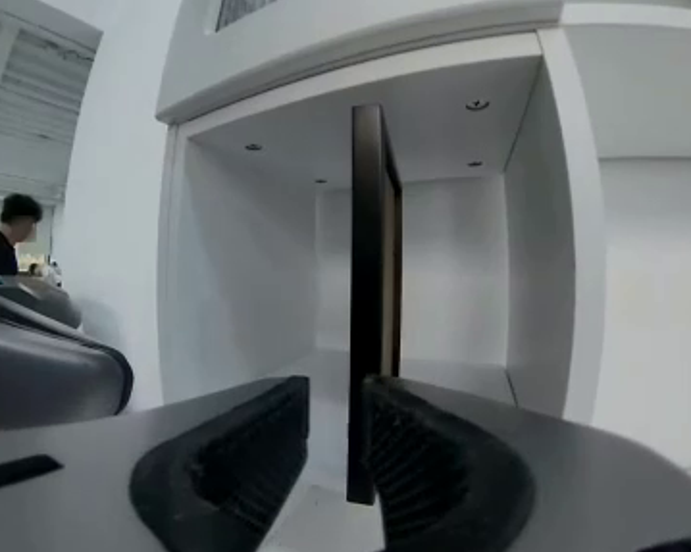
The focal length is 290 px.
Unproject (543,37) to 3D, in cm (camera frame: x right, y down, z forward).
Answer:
(10.3, -11.7, 10.0)

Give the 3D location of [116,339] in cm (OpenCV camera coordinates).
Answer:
(-69.1, 21.3, 75.3)

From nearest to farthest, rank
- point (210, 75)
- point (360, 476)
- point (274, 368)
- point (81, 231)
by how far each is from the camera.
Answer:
point (360, 476) < point (210, 75) < point (274, 368) < point (81, 231)

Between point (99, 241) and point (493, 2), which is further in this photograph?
point (99, 241)

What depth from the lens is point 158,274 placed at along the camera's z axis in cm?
22.2

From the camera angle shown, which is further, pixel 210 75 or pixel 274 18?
pixel 210 75

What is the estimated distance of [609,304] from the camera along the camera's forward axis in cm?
29.2

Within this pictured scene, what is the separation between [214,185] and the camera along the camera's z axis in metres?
0.240

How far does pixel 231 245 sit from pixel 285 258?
0.305 ft

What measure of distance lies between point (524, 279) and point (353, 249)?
0.180 metres

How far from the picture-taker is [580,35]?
0.098m

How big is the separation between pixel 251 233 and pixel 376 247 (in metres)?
0.194

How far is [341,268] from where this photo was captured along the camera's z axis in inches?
16.01

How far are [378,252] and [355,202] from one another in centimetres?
2.7

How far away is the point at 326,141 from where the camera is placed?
23.0 centimetres

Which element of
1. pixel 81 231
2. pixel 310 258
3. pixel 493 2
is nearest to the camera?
pixel 493 2

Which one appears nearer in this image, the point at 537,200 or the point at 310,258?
the point at 537,200

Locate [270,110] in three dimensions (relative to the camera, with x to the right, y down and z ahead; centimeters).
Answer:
(-5.1, -11.1, 17.3)

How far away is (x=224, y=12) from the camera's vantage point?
0.174 m

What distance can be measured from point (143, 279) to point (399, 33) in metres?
0.798

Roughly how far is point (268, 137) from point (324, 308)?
0.852 feet

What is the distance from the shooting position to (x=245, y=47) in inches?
6.14

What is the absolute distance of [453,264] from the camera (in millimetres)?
353
